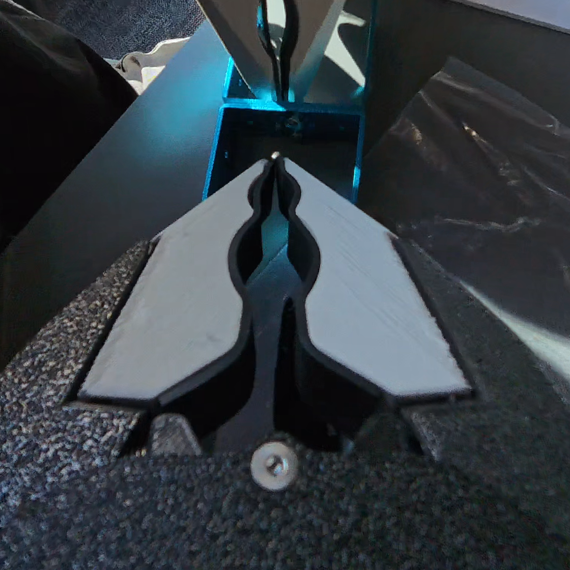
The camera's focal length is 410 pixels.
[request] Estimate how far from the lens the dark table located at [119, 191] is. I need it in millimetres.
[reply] 179 millimetres
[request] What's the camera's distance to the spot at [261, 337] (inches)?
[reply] 6.5 inches
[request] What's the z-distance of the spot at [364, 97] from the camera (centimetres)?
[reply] 15.3 centimetres
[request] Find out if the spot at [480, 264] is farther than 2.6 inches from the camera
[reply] yes
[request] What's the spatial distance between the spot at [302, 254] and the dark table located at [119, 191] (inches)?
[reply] 4.5 inches
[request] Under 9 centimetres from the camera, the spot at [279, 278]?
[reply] no
